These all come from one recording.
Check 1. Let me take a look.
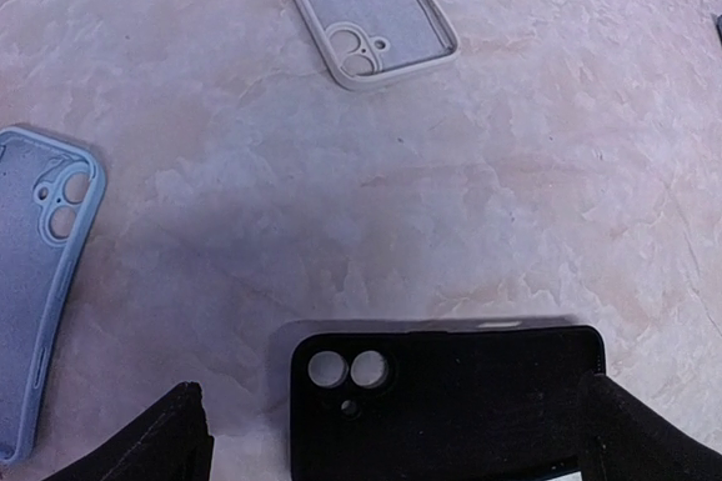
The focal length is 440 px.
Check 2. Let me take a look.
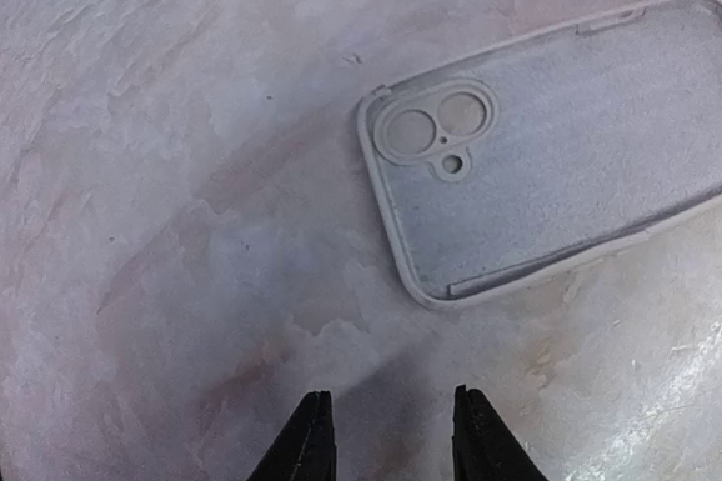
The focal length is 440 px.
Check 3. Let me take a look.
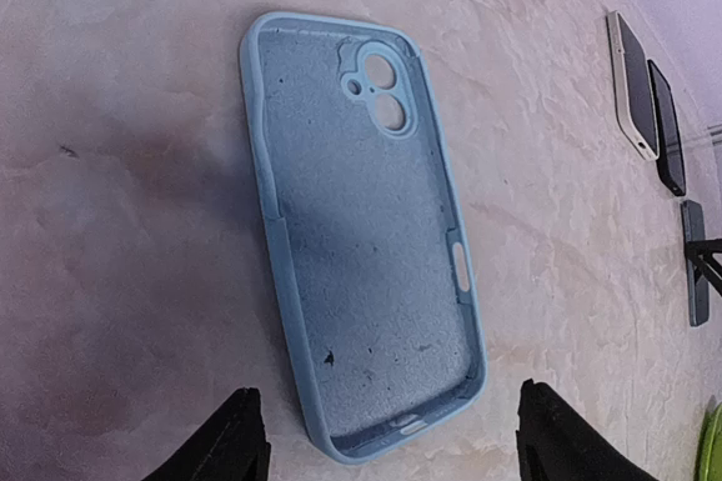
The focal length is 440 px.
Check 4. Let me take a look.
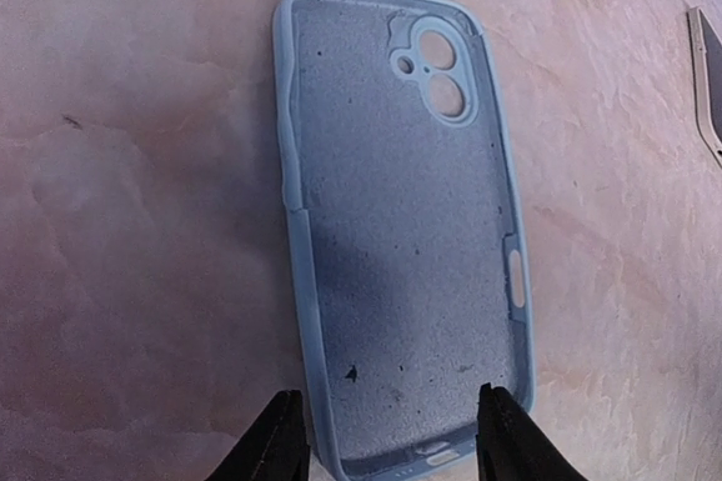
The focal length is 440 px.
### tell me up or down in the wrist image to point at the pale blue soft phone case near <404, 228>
Up.

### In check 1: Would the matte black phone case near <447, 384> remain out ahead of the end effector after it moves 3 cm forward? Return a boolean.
True

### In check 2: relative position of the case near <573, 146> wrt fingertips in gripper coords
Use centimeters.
Right: 5.9 cm, up: 4.1 cm and forward: 6.2 cm.

